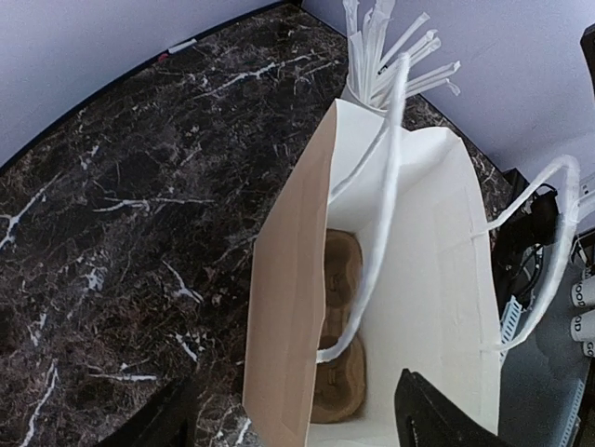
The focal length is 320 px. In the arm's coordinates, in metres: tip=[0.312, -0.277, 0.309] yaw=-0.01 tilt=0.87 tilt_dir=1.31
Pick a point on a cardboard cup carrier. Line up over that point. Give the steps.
Cardboard cup carrier: pixel (430, 317)
Going straight down, the gripper lands at: (227, 366)
Error right in the picture ≈ 0.129 m
Error up in the picture ≈ 0.035 m
Picture right, in the arm's axes = (cos(yaw), sin(yaw)) = (cos(-0.01), sin(-0.01)) = (1.000, -0.010)
Picture up, in the arm's axes = (-sin(yaw), cos(yaw)) = (0.010, 1.000)
Move = error right × picture right + error up × picture up = 0.129 × (1.000, -0.010) + 0.035 × (0.010, 1.000) = (0.129, 0.034) m
Target = tip + move = (0.312, -0.277) + (0.129, 0.034) = (0.441, -0.243) m
Length of the move = √(0.129² + 0.034²) = 0.133 m
Lined up to begin with (within 0.02 m)? 0.133 ≥ 0.02, so no
